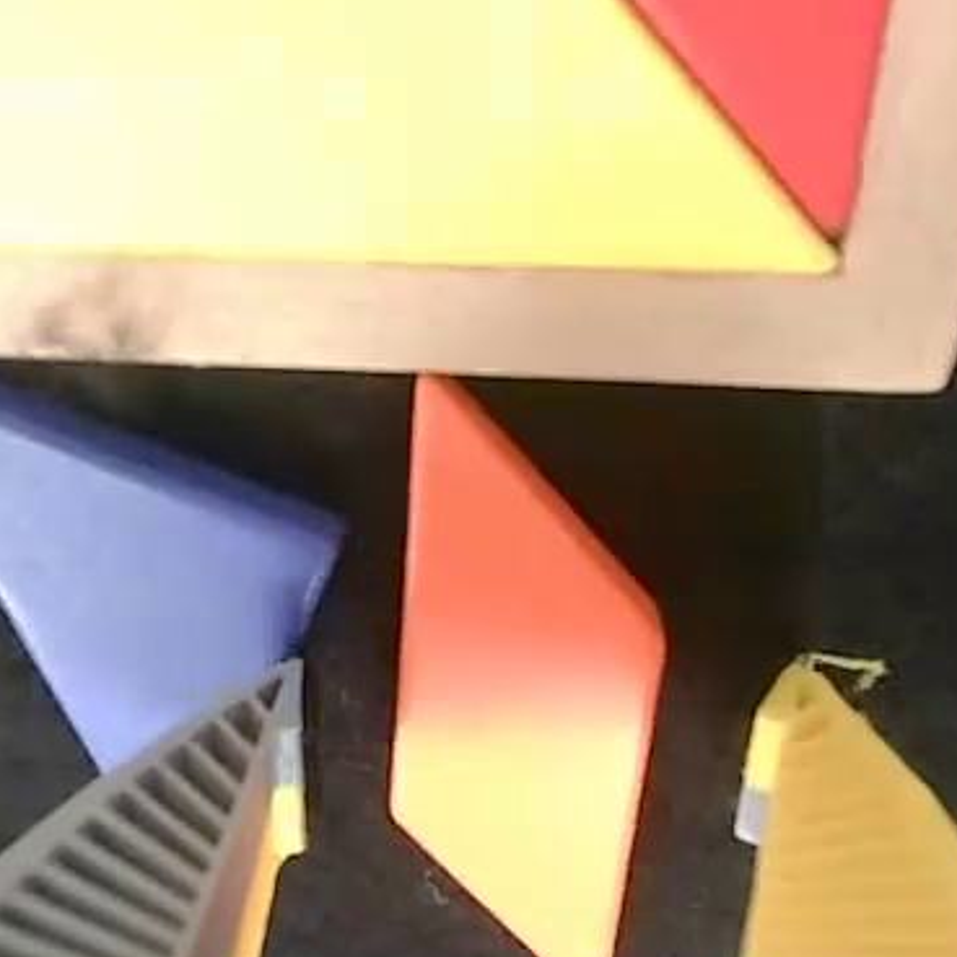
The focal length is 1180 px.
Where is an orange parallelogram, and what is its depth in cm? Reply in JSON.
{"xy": [525, 693], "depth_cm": 12.1}
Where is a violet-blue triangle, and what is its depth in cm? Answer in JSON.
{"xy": [110, 548], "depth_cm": 12.4}
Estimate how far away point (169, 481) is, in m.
0.120
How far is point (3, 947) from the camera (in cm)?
8.6
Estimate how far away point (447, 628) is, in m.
0.120
